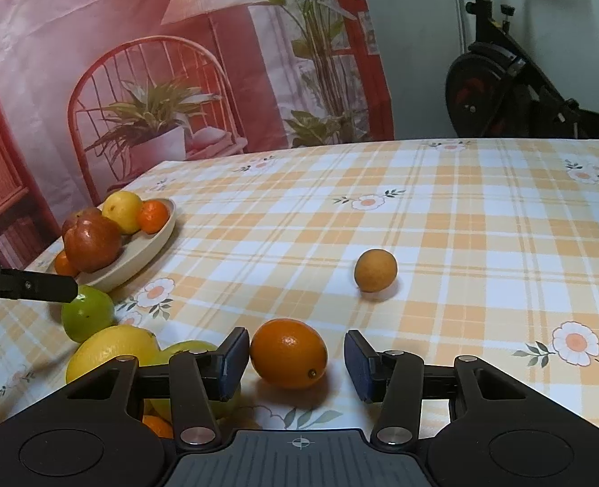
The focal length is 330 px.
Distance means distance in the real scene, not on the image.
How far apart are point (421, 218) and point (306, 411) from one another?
7.22 inches

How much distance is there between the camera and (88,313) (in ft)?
0.725

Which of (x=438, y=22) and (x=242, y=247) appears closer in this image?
(x=242, y=247)

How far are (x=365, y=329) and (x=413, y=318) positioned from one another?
2.9 centimetres

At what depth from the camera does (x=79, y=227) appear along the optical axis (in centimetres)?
31.3

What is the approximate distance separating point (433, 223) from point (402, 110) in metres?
1.389

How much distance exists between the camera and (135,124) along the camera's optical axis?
69.9 cm

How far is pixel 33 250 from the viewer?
2.151 feet

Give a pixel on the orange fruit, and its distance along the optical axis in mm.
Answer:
(289, 353), 133 mm

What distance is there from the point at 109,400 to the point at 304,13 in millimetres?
988

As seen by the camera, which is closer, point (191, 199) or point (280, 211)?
point (280, 211)

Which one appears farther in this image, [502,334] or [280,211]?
[280,211]

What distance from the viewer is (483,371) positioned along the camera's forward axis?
0.078 metres

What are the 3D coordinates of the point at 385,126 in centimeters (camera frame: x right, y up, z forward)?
(28.4, 39.0, 103.7)

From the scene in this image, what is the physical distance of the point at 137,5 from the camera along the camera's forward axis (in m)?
0.572

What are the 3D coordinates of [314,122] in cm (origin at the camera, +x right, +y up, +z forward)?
(4.4, 35.1, 92.9)

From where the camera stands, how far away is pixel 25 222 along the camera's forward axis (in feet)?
2.044

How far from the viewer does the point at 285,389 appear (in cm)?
16.5
